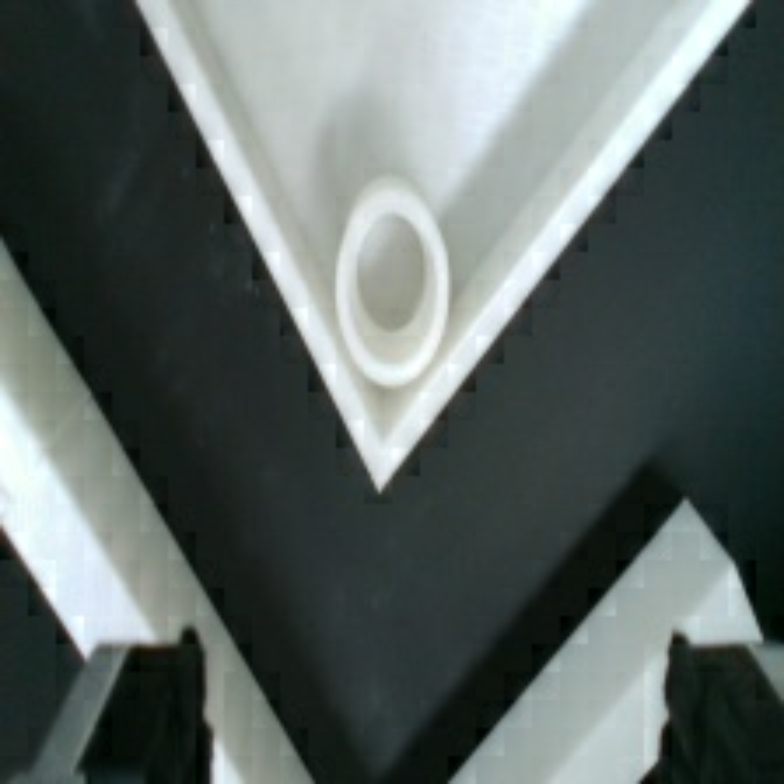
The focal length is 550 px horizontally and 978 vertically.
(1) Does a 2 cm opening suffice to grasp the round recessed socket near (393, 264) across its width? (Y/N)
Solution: N
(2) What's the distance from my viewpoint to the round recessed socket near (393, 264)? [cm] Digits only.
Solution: 18
